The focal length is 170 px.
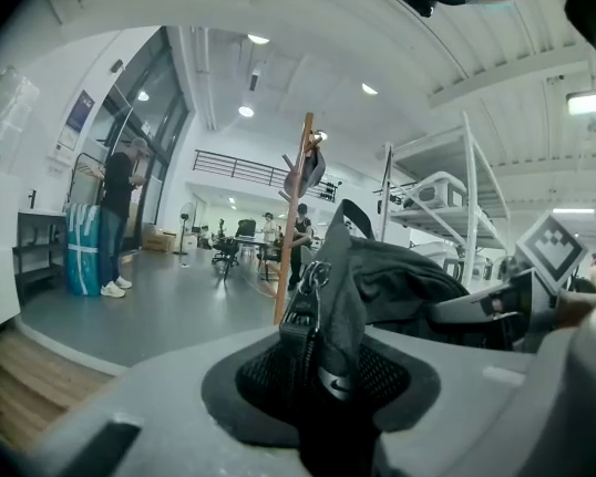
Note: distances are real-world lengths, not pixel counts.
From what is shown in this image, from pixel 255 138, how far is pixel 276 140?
32.25 inches

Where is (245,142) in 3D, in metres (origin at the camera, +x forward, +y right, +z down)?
(5.772, -2.032, -3.604)

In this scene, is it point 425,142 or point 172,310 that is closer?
point 425,142

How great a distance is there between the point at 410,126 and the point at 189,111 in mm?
6846

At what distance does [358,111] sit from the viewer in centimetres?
413.3

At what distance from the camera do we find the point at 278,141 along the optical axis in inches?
242.65

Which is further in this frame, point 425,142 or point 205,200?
point 205,200

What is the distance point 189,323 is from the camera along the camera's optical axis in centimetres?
141.2

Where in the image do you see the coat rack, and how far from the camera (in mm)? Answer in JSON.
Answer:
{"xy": [294, 223], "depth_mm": 634}

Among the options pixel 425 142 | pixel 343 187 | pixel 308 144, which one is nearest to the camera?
pixel 308 144

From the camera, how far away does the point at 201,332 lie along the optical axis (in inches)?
51.94

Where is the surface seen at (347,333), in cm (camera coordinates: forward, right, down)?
(8.4, 2.7, 5.4)

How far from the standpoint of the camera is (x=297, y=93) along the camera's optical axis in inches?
157.74

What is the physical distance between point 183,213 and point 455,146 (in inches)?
217.14

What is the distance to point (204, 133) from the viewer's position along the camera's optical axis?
5212mm

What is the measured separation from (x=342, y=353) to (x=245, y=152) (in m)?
6.91

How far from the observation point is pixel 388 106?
362.1 cm

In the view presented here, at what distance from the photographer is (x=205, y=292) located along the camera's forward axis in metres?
2.17
